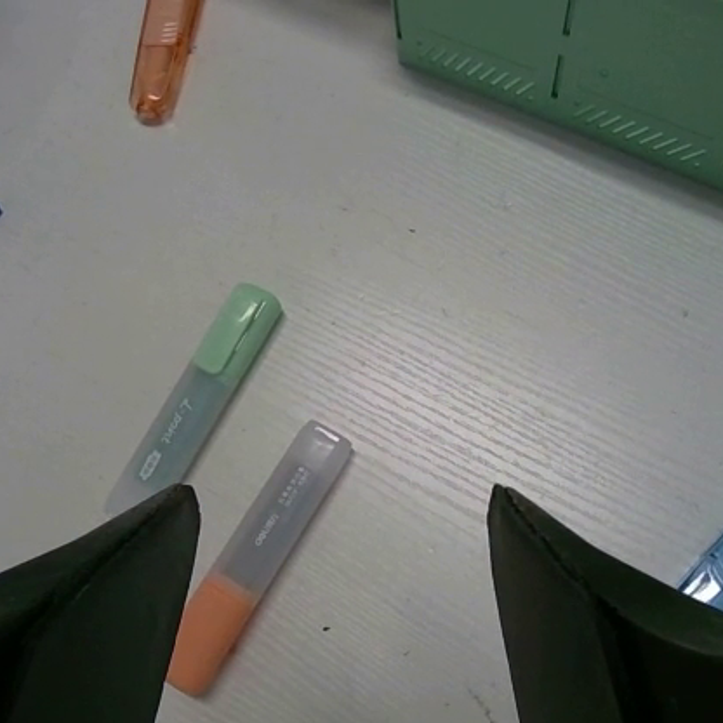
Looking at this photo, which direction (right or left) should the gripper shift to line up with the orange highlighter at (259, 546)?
left
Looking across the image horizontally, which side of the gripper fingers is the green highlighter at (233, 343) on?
left
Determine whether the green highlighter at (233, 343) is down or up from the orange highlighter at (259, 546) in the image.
up
